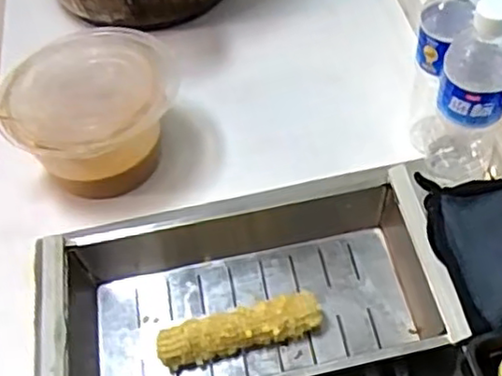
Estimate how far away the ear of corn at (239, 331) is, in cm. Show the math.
Opposite edges: (156, 353), (322, 309)
Real size ≈ 16.7 cm
Size in the image = sqrt((322 - 156)^2 + (353 - 309)^2) = 172 px
Focal length ≈ 660 px
Distance from the camera = focal length * real size / size in the image = 660 * 16.7 / 172 = 64.1 cm
